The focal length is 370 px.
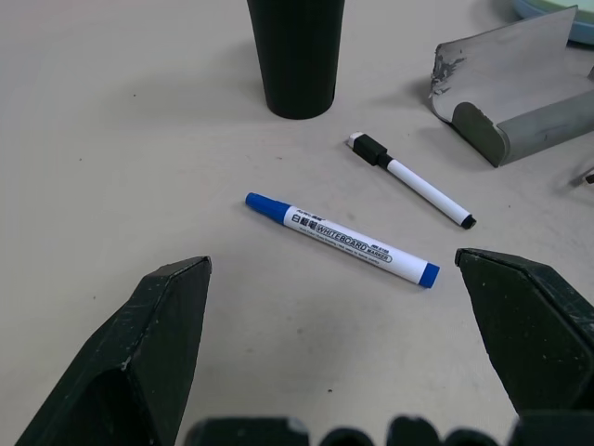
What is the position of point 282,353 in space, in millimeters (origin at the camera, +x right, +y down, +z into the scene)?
(-6, 55, 157)

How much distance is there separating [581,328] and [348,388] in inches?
4.03

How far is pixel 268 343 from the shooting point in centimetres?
16.0

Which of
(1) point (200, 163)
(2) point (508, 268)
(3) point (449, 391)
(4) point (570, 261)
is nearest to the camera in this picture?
(2) point (508, 268)

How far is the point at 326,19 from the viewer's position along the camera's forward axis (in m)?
0.207

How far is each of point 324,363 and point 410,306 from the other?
4.8cm

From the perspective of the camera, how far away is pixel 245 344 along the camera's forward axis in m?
0.160

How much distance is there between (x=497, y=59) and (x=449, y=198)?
114 millimetres

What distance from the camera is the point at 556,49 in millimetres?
253

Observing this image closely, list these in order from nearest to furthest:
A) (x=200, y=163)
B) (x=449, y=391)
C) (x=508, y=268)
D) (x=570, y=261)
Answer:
1. (x=508, y=268)
2. (x=449, y=391)
3. (x=570, y=261)
4. (x=200, y=163)

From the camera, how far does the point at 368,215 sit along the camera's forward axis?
20.1 centimetres

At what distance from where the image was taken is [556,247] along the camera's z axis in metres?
0.184

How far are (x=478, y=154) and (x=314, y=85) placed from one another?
4.42 inches

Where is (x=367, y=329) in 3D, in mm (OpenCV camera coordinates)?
(31, 47, 163)

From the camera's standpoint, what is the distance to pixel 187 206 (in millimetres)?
208

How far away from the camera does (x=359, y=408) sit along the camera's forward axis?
14.3 cm

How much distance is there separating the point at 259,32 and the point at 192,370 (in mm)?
198

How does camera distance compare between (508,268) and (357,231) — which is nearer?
(508,268)

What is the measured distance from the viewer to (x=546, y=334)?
68 millimetres

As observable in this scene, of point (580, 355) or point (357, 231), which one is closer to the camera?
point (580, 355)

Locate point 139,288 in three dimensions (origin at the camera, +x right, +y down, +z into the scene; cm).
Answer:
(-3.2, 1.3, 7.5)

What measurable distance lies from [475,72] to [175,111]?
0.208m
